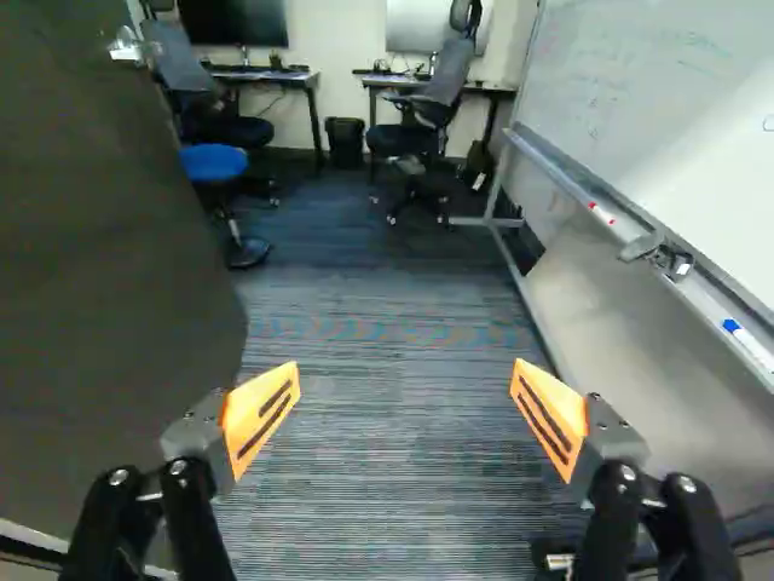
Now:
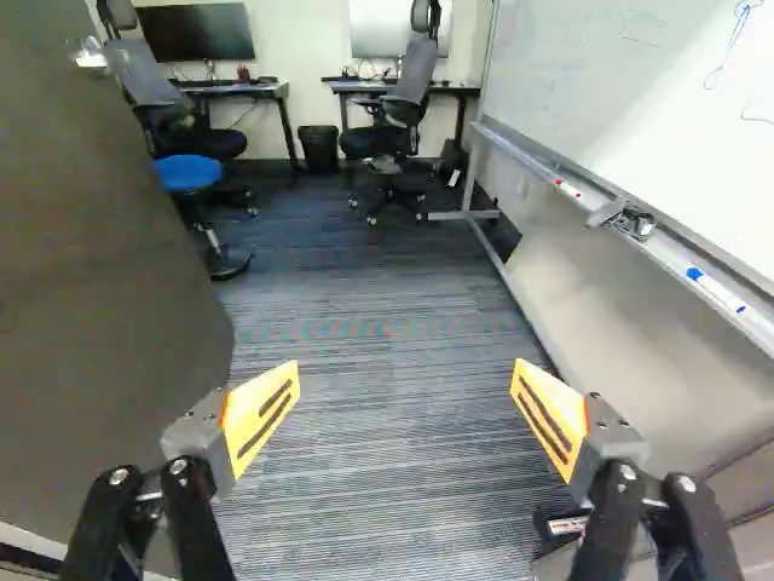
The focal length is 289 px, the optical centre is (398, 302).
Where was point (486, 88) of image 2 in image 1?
[522, 95]
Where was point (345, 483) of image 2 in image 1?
[345, 491]
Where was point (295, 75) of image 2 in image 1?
[326, 65]
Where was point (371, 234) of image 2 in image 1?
[390, 234]
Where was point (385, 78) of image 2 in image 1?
[417, 73]
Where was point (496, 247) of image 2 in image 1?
[516, 259]
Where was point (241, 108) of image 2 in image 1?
[270, 96]
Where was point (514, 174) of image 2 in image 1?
[543, 186]
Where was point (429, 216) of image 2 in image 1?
[450, 220]
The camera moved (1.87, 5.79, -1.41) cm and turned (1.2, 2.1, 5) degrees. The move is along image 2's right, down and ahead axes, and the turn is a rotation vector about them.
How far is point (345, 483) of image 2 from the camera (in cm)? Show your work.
Same point in image 1: (345, 491)
Lens distortion: small
Without the rotation = (345, 491) rotated by (-1.2, -2.1, -5) degrees = (350, 505)
Shift in y = 505 − 483 = 22 px
Pixels from centre = 505 − 302 = 203 px
Depth = (focal length × move down − pixels from centre × move ahead) / shift = (289 × 5.79 − 203 × (-1.41)) / 22 = (1673.31 − (-286.23)) / 22 = 1959.54 / 22 = 89.1 cm
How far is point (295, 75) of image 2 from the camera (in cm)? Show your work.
Same point in image 1: (326, 65)
Lens distortion: small
Without the rotation = (326, 65) rotated by (-1.2, -2.1, -5) degrees = (296, 80)
Shift in y = 80 − 75 = 5 px, too small to triangulate
Depth ≈ 256.4 cm
